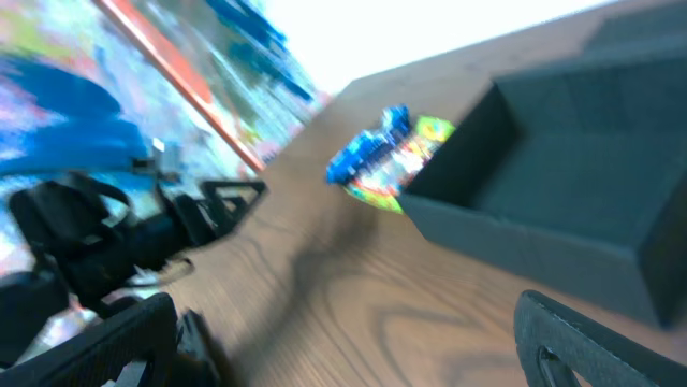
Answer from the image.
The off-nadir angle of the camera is 63 deg.
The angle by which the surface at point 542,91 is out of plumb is 1 deg.
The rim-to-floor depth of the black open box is 7.5 cm.
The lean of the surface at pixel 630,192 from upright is 89 deg.
